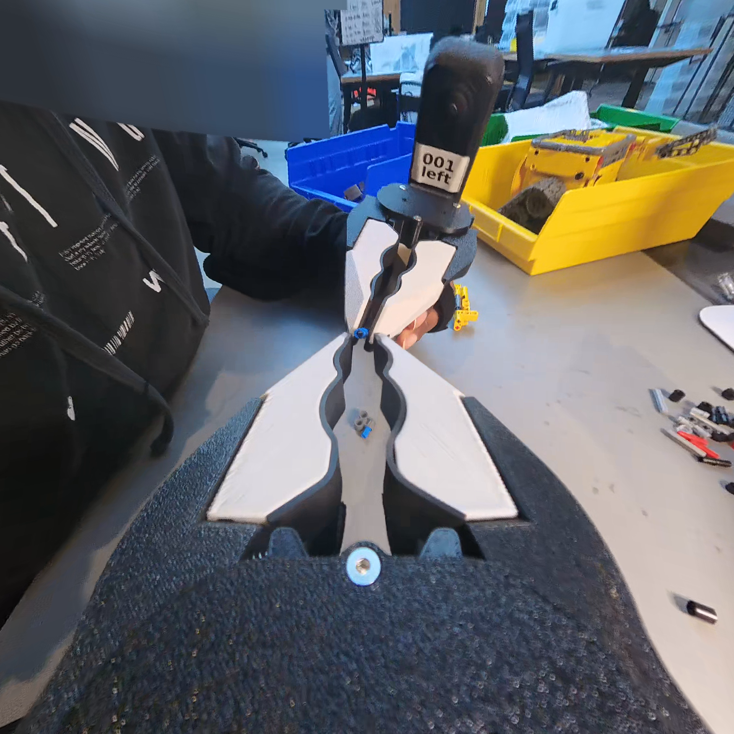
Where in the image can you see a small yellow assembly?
(462,309)

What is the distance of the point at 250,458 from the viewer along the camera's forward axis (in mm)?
75

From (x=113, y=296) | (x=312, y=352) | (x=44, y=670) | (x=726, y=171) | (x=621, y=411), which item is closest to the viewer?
(x=44, y=670)

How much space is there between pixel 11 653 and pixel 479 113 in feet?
1.314

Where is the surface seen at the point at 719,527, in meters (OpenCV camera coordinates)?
(0.214, 0.098, 0.187)

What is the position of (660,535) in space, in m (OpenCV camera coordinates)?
(0.177, 0.102, 0.186)

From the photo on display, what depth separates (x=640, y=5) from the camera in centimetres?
363.2

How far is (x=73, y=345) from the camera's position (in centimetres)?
18.4

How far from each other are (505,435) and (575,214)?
1.213 feet

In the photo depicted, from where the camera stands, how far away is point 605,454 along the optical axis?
0.735 ft

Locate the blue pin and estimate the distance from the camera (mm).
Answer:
(360,333), 155 mm

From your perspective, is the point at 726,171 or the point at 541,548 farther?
the point at 726,171

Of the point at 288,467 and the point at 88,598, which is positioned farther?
the point at 88,598

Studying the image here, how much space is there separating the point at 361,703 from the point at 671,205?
0.549 m

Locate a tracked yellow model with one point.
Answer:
[556,190]

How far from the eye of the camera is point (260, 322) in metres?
0.364

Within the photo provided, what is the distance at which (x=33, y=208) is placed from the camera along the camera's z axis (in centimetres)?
18.0

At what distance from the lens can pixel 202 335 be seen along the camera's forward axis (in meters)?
0.344

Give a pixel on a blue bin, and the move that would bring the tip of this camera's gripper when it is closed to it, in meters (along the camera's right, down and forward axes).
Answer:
(349,163), offset (-0.035, -0.395, 0.465)

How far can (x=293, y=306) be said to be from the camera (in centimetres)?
38.3

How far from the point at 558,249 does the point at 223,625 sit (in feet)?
1.480
